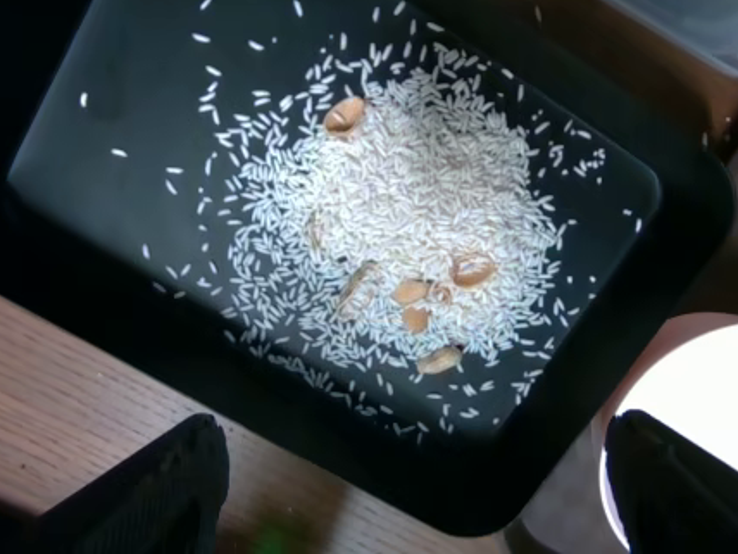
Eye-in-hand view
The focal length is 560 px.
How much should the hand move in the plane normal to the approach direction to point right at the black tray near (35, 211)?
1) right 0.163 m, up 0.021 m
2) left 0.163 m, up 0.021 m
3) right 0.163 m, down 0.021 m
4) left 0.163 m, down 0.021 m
4
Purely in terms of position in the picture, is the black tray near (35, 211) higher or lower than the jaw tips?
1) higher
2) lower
1
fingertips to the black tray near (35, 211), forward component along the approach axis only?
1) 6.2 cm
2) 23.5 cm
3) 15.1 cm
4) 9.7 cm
3
